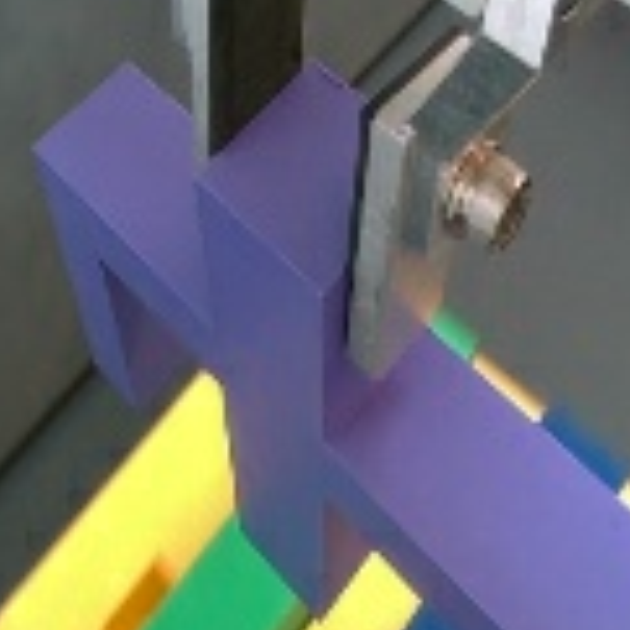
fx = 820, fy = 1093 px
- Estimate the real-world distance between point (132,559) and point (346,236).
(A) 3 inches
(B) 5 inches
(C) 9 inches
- C
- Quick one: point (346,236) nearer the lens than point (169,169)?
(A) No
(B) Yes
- B
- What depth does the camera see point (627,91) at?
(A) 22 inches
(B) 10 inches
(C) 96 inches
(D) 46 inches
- A
